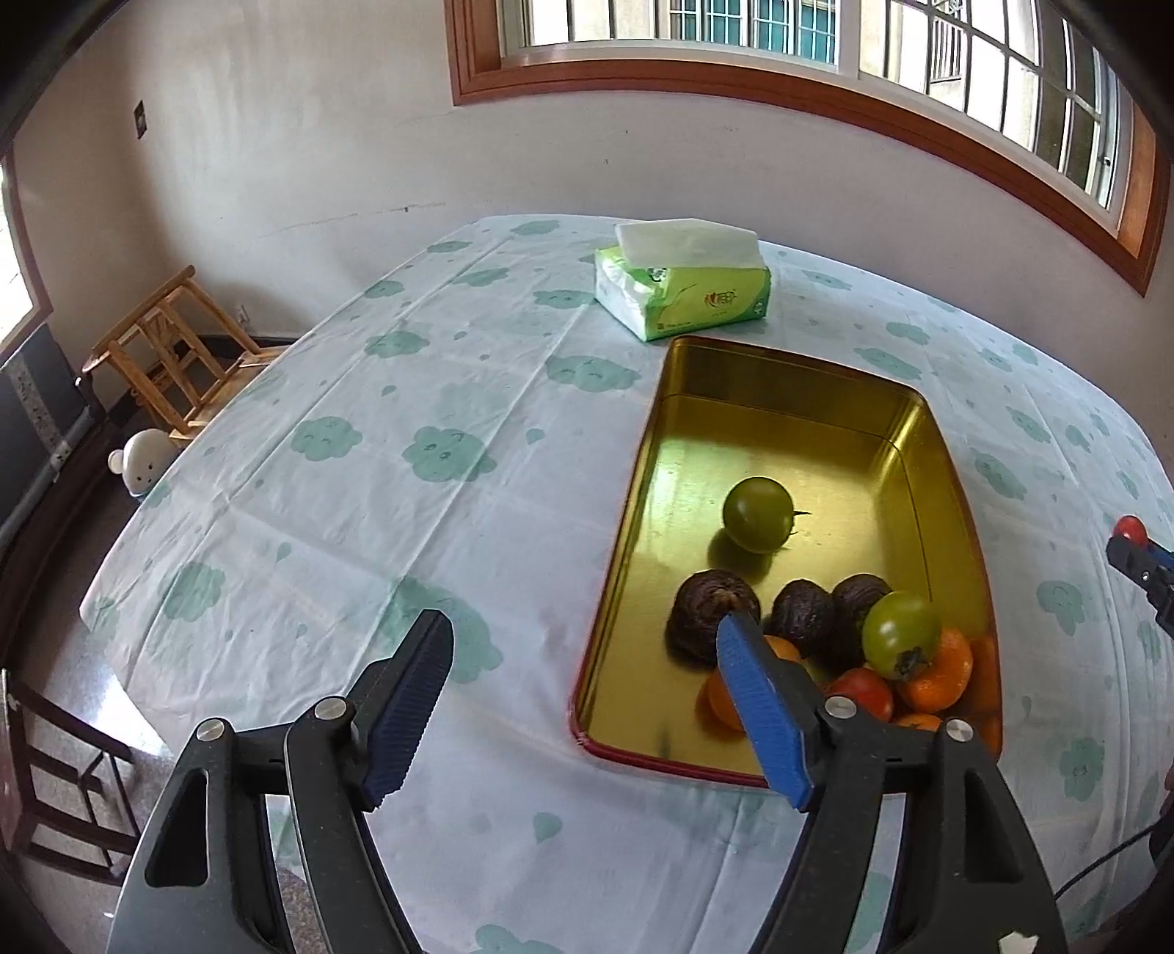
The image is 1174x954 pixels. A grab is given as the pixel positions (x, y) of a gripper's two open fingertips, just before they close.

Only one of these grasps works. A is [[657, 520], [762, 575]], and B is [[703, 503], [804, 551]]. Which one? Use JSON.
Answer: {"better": "B", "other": "slips"}

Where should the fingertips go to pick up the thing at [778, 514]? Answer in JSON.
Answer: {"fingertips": [[701, 506], [803, 554]]}

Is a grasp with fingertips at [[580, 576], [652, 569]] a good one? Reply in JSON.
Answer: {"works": true}

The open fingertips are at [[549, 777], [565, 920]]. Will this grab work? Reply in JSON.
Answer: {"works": false, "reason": "misses"}

